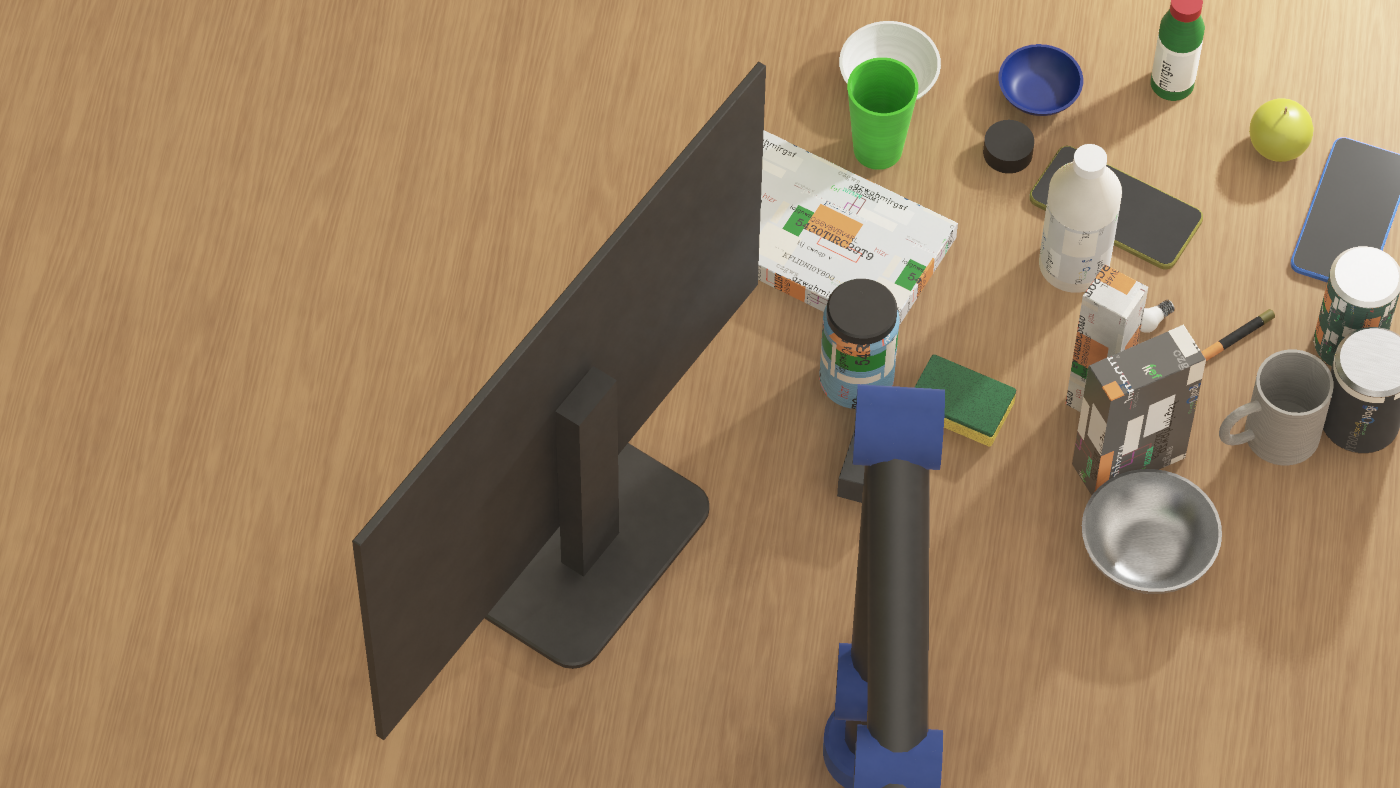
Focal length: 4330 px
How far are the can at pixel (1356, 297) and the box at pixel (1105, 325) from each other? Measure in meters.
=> about 0.24 m
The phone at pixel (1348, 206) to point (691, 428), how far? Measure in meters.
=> about 0.67 m
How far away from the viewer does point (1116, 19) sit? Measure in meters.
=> about 4.23 m
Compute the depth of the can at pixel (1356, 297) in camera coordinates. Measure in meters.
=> about 3.92 m
